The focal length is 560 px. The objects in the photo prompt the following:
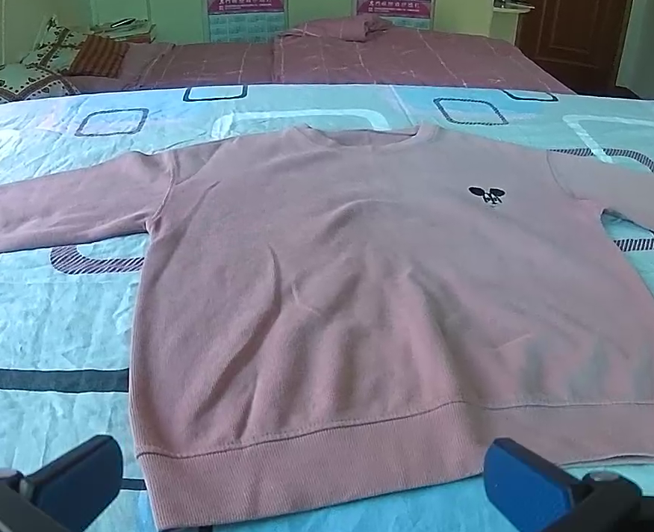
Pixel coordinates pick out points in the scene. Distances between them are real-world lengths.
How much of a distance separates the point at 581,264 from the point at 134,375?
445 mm

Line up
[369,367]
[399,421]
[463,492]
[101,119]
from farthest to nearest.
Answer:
[101,119], [369,367], [399,421], [463,492]

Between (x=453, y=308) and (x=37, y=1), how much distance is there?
2.070m

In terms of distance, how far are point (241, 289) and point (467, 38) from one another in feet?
6.898

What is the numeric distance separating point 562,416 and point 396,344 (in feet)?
0.473

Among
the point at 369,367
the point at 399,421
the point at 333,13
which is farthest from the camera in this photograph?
the point at 333,13

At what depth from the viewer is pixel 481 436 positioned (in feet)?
1.178

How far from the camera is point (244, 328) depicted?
1.459ft

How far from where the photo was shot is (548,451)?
0.354 m

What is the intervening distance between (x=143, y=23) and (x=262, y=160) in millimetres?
2317

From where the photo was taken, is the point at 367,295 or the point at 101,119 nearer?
the point at 367,295

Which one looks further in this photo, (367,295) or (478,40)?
(478,40)

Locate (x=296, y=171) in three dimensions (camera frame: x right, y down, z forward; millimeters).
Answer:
(-37, -114, 665)

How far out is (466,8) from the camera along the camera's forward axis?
2699mm

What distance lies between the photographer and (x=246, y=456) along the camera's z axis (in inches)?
13.64

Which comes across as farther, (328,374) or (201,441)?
(328,374)

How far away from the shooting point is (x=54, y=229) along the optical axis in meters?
0.554

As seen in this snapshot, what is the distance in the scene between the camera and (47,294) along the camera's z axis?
0.470m

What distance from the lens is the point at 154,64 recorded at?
1.988 m

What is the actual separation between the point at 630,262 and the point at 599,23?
3.483 m

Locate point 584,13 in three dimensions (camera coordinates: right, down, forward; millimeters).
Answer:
(1716, -1712, 3162)

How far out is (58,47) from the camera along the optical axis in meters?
1.797

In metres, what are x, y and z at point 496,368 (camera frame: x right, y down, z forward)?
(0.133, 0.078, 0.414)
